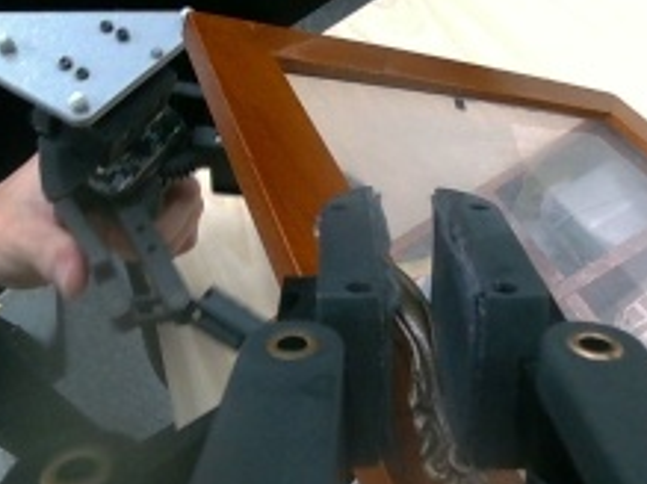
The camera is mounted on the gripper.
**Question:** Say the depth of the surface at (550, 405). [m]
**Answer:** 0.069 m, roughly.

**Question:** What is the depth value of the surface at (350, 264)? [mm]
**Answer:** It's 89 mm away.

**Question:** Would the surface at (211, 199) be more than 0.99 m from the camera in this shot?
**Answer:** No

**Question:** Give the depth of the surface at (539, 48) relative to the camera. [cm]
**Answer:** I'd say 40.1 cm.

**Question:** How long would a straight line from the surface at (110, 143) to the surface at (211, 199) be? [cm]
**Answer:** Just about 21.4 cm.

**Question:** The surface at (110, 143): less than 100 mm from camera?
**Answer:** No

